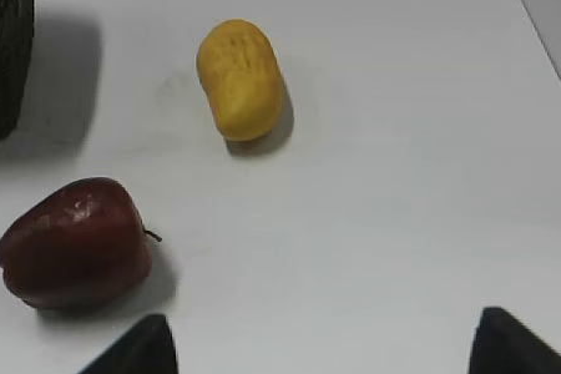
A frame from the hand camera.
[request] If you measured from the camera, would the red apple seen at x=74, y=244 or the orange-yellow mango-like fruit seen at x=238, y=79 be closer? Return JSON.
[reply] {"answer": "red apple"}
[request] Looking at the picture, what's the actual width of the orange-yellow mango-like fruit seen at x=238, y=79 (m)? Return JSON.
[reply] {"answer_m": 0.060}
